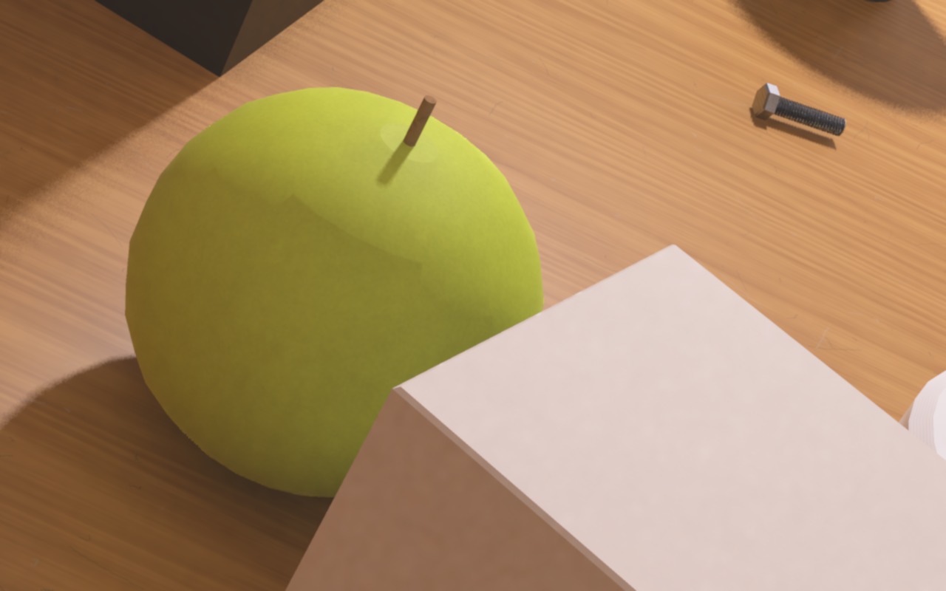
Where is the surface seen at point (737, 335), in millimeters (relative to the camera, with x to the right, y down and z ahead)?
(48, 7, 397)

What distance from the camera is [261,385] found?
15.67 inches

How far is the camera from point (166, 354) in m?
0.41

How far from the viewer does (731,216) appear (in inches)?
23.94

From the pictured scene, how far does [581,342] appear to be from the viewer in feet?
1.23

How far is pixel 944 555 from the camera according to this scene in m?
0.37

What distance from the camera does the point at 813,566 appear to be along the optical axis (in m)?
0.35

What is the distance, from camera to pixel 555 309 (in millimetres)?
379

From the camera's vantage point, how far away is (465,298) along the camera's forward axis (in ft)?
1.32

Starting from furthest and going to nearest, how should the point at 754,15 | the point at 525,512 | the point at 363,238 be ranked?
the point at 754,15 > the point at 363,238 > the point at 525,512

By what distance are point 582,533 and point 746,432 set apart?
0.169ft

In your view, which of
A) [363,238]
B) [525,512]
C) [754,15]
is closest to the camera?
[525,512]

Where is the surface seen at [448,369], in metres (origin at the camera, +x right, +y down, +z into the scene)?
(-0.004, 0.012, 0.352)

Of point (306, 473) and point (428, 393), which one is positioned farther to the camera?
point (306, 473)

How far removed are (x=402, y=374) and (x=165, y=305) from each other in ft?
0.15

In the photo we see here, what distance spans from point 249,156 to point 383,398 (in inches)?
2.01

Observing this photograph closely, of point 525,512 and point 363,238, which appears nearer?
point 525,512

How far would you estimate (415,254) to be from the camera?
397 millimetres

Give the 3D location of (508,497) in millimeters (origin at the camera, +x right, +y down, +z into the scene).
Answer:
(5, 31, 336)

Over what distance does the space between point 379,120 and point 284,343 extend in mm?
49

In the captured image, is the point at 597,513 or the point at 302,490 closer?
the point at 597,513

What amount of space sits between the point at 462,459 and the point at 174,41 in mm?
243

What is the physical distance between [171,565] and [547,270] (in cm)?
16.5
